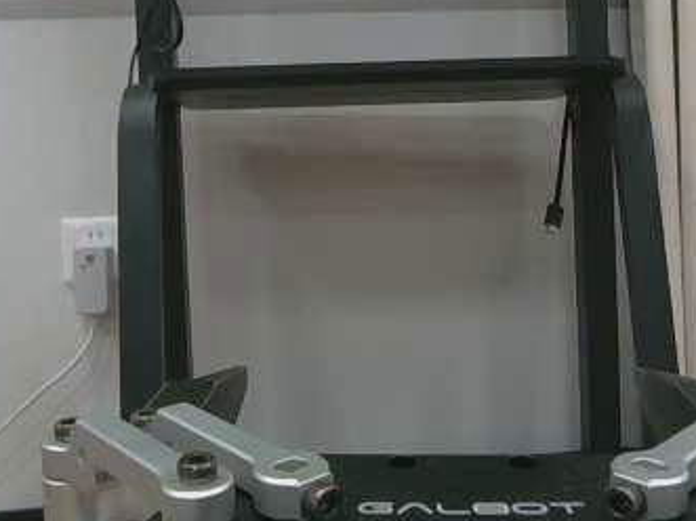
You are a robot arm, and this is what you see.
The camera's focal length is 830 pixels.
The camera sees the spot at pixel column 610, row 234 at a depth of 0.985 m.
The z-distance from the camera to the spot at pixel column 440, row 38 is 1.091 m.
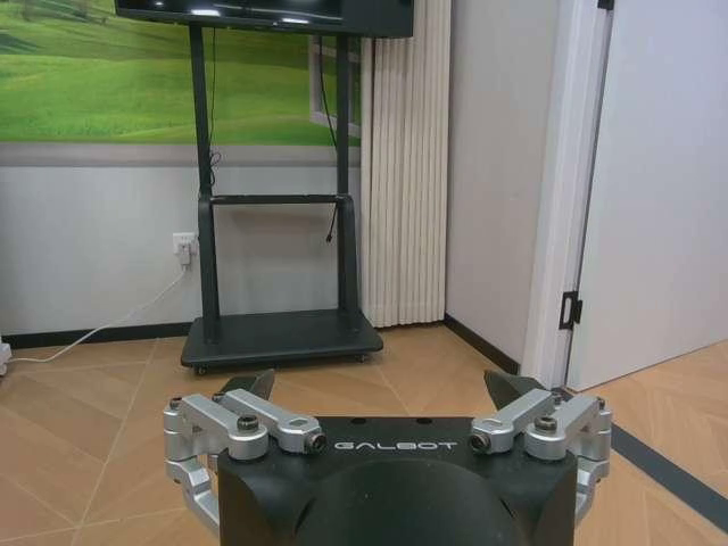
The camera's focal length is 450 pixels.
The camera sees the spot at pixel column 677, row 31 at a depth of 1.281 m.
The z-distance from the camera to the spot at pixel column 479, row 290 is 1.733 m.
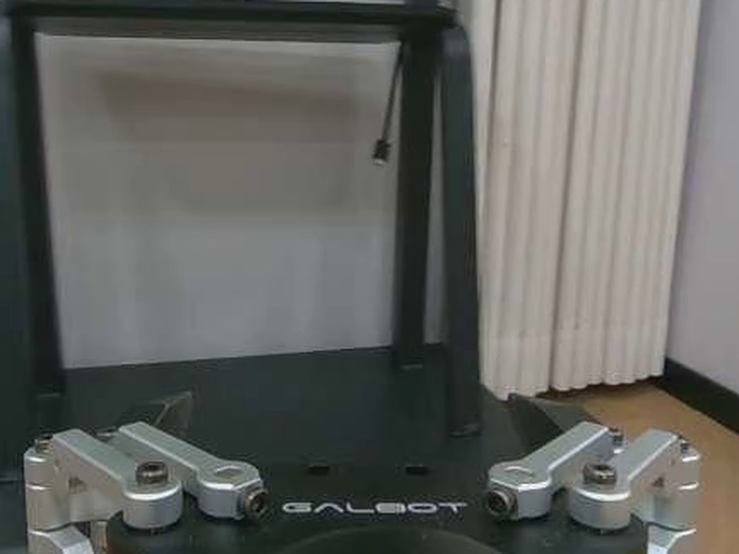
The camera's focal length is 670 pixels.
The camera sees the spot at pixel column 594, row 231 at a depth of 1.058 m.
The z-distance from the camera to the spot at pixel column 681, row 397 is 1.159 m.
